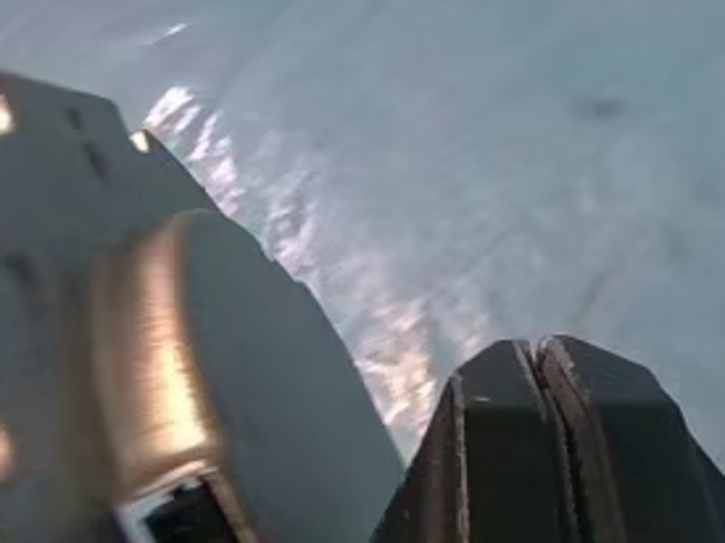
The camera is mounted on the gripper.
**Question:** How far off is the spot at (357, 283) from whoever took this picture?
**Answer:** 235 mm.

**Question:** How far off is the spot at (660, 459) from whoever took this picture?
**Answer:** 74 mm.

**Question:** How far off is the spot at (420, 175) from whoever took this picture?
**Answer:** 244 mm.

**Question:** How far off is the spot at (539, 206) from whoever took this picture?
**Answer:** 218 mm.

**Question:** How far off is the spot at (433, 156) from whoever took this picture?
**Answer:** 245 mm.

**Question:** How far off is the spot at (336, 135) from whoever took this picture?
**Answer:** 270 mm.

